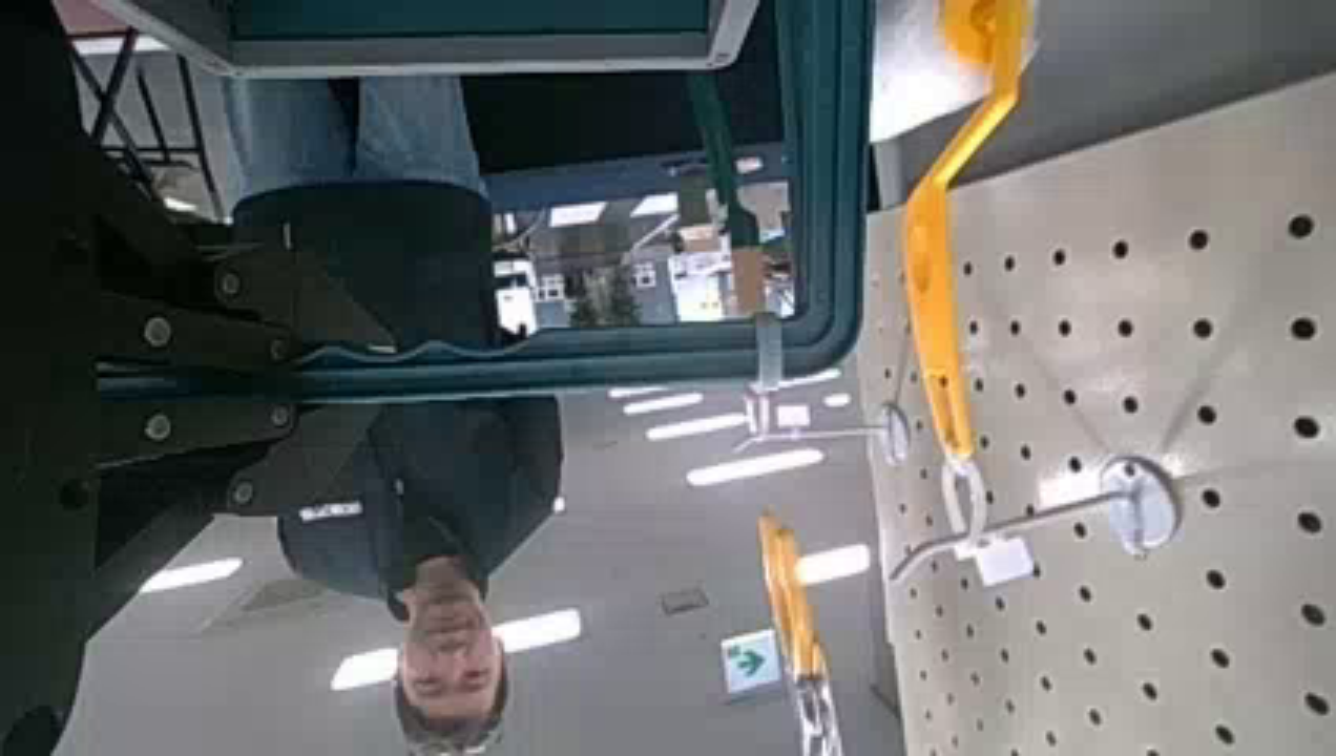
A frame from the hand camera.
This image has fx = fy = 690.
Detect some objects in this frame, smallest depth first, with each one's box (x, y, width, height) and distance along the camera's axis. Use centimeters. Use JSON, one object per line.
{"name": "yellow plastic tool", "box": [904, 0, 126, 460], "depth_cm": 18.4}
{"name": "white pegboard", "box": [857, 79, 479, 677], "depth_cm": 23.2}
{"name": "metal pegboard hook", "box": [889, 457, 293, 126], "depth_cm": 25.2}
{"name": "yellow plastic tool", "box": [759, 513, 67, 167], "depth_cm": 41.2}
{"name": "ceiling light", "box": [495, 608, 88, 44], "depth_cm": 346.9}
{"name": "ceiling light", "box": [331, 649, 66, 41], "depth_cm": 347.2}
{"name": "ceiling light", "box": [797, 545, 73, 41], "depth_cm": 375.7}
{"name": "ceiling light", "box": [687, 447, 139, 41], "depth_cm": 438.4}
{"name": "ceiling light", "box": [646, 413, 101, 28], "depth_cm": 471.7}

